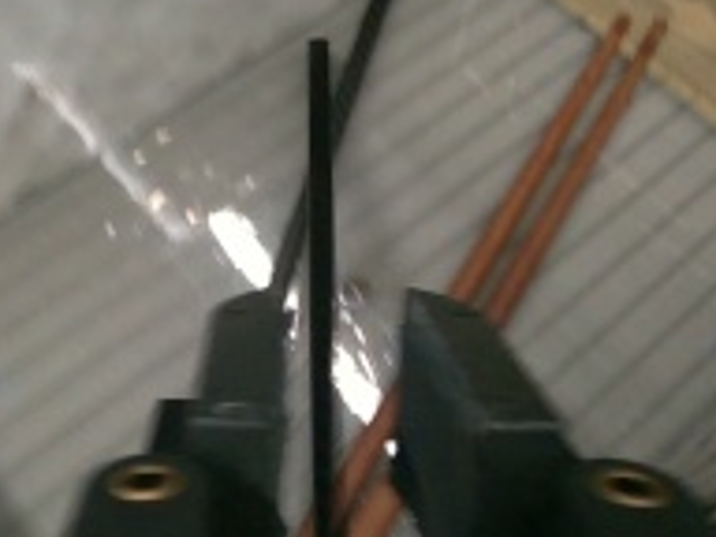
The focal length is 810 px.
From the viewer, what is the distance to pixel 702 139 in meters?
0.231

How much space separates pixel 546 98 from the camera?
233 millimetres

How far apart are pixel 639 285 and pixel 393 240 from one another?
61 mm

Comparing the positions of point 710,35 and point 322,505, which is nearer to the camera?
point 322,505

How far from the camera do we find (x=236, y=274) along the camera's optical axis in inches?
7.86

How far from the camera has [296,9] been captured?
229mm

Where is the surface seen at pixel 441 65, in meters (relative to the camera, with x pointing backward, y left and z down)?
(-0.234, -0.023, -0.057)

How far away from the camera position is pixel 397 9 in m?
0.242

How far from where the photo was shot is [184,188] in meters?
0.209

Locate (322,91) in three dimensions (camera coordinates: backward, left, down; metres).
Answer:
(-0.226, 0.010, -0.049)

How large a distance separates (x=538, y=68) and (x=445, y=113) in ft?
0.104

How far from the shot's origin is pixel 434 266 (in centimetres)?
20.5

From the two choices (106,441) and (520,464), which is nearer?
(520,464)

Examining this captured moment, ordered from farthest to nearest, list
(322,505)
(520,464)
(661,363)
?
(661,363) → (322,505) → (520,464)

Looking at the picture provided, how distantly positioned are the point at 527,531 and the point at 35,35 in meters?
0.149

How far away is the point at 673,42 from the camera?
24.1 centimetres

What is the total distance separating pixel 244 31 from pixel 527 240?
0.093 metres

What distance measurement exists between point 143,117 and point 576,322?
0.122 m

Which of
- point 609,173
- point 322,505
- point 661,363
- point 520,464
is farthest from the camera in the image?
point 609,173

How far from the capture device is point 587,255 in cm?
21.2

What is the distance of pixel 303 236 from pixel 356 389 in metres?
0.042

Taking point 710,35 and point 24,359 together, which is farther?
point 710,35

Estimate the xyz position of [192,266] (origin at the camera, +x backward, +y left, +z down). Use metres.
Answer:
(-0.199, 0.042, 0.000)
